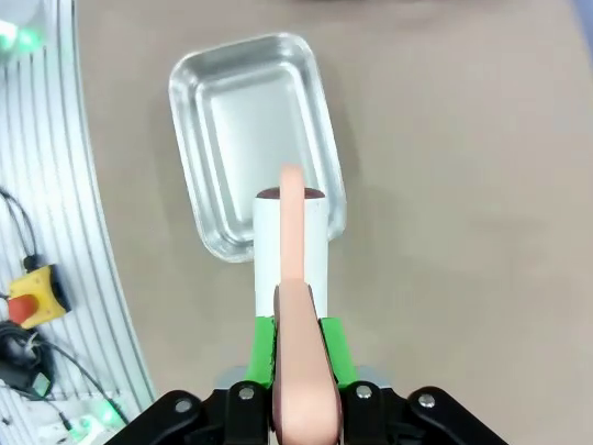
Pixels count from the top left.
For this image, determine the depth of point (420, 303). (Unit: centimetres) Round it. about 39 cm
Based on this photo, what's the distance between the steel pan @ (231, 118) and point (71, 225)? (Unit: centimetres) Round it. about 33 cm
For the log: distance between point (306, 444) and point (242, 23)? (Unit: centimetres) Round it. about 39 cm
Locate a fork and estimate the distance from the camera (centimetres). fork not visible
